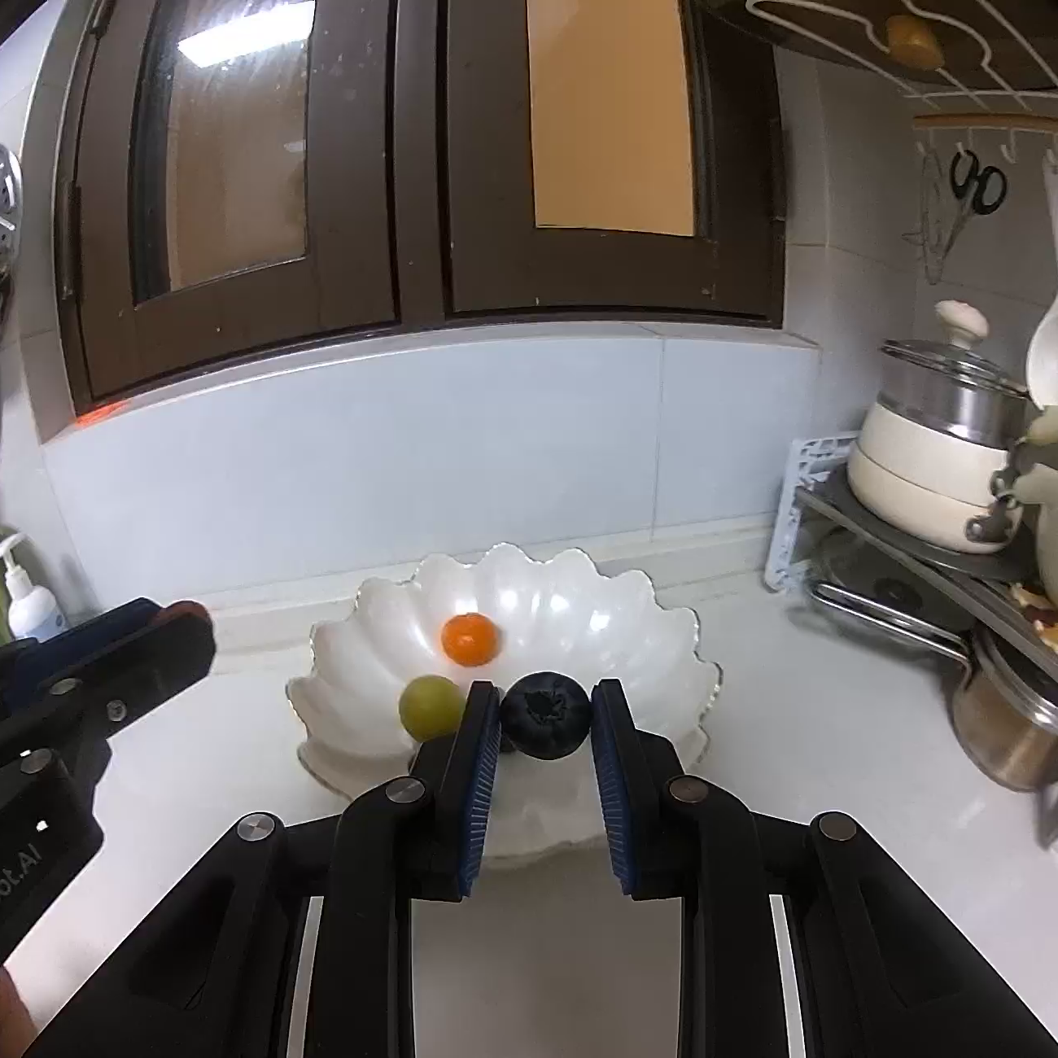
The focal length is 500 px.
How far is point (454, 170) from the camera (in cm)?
33.4
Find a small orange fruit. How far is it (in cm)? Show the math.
Location: (471, 640)
Endpoints: (440, 639), (499, 639)
Apparent span = 499 - 440 = 59 px
Physical span: about 4.7 cm
Distance from the camera = focal length * physical span / apparent span = 500 * 4.7 / 59 = 39.8 cm
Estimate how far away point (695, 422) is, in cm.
43.8
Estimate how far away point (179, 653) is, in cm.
10.0
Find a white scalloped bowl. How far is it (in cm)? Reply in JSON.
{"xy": [566, 618], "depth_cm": 42.2}
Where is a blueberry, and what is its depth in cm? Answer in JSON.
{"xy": [548, 706], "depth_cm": 11.6}
